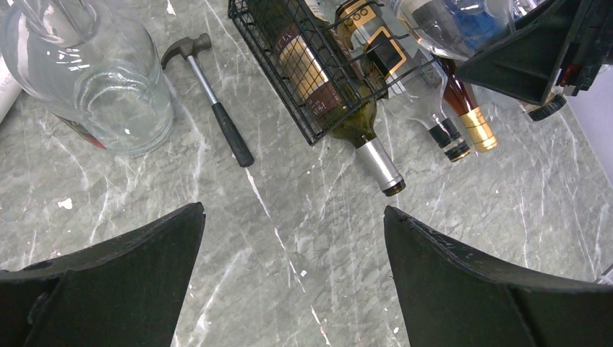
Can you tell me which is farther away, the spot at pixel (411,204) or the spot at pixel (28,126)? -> The spot at pixel (411,204)
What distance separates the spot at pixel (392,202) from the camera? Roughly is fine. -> Approximately 42 centimetres
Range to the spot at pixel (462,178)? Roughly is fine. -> Approximately 47 centimetres
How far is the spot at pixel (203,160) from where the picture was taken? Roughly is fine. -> Approximately 36 centimetres
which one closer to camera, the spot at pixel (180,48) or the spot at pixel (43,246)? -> The spot at pixel (43,246)
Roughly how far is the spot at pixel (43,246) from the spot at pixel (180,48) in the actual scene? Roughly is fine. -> Approximately 25 centimetres
